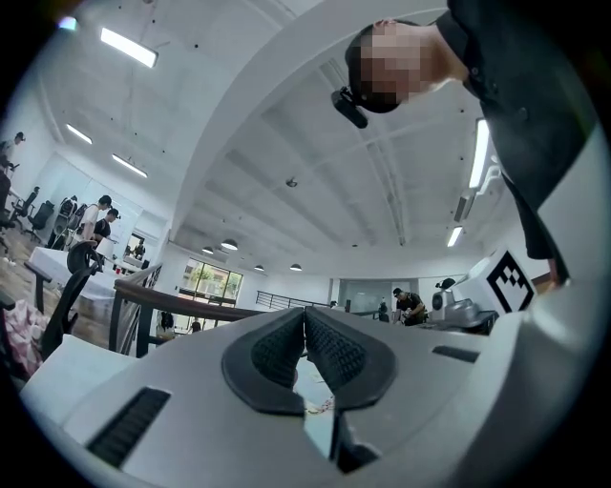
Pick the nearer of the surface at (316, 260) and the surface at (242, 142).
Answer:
The surface at (242, 142), by the look of it.
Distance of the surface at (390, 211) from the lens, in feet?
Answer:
11.3ft from the camera.
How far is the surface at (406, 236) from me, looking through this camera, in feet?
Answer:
Roughly 14.9ft from the viewpoint.
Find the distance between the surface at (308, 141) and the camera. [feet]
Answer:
The depth is 7.7ft.
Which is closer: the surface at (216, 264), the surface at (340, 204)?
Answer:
Pretty sure it's the surface at (340, 204).
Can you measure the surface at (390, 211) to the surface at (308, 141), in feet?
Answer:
It comes to 8.8ft.
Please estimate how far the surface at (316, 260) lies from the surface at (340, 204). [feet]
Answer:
About 13.8ft apart.
